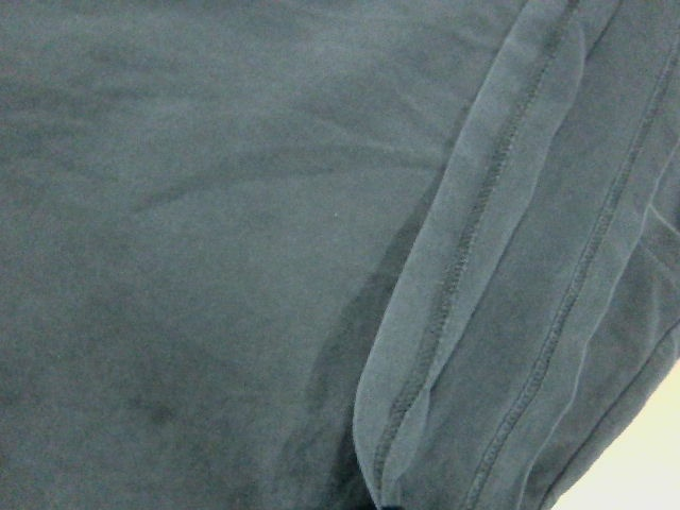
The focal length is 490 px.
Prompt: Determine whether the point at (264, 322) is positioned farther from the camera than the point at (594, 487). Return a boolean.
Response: False

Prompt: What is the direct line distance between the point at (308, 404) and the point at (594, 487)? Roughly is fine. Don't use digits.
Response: One hundred thirty-three millimetres

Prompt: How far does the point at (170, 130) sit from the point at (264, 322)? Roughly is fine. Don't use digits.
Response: Seventy-four millimetres

